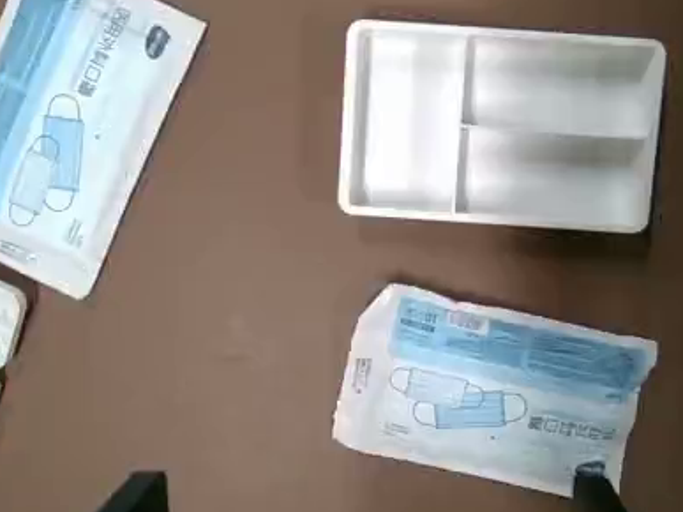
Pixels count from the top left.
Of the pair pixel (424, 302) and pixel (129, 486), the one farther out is pixel (424, 302).
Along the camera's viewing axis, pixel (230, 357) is 581 millimeters out.
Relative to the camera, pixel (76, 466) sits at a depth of 607 millimeters.
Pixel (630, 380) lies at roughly 536 millimeters from the camera.
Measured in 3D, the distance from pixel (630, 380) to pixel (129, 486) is 492 millimeters.
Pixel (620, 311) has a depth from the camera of 539 millimeters.
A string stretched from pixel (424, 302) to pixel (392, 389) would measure 76 millimeters.
